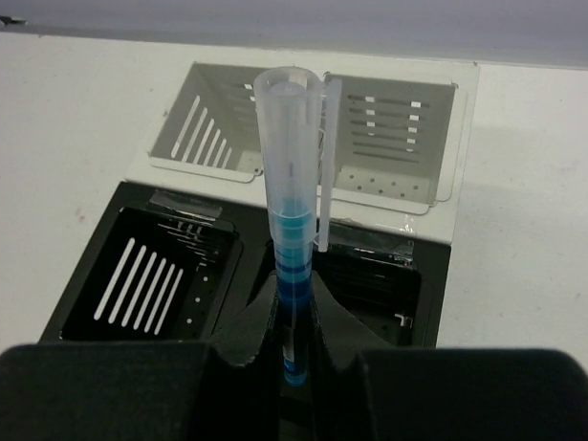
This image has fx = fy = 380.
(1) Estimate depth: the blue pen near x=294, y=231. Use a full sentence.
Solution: From where the picture was taken, the blue pen near x=294, y=231 is about 10.5 centimeters away.
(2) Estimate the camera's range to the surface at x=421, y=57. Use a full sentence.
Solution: From the viewpoint of this photo, the surface at x=421, y=57 is 41.6 centimeters away.
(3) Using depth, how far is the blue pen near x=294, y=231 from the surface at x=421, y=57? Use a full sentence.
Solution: The surface at x=421, y=57 lies at a distance from the blue pen near x=294, y=231 of about 38.7 centimeters.
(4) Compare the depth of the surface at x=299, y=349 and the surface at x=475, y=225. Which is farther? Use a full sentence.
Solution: When the surface at x=299, y=349 and the surface at x=475, y=225 are compared by camera distance, the farther is the surface at x=475, y=225.
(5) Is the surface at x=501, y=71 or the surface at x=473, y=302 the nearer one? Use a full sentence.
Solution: Of the surface at x=501, y=71 and the surface at x=473, y=302, the one in front from the camera's view is the surface at x=473, y=302.
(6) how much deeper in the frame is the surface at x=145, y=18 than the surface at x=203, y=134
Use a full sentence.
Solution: The surface at x=145, y=18 is farther from the camera than the surface at x=203, y=134 by 22.6 centimeters.
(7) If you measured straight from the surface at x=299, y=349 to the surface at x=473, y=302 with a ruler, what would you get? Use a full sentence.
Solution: The direct distance between the surface at x=299, y=349 and the surface at x=473, y=302 works out to 20.3 centimeters.
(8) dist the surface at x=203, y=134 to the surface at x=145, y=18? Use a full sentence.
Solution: The surface at x=145, y=18 lies at a distance from the surface at x=203, y=134 of about 33.1 centimeters.
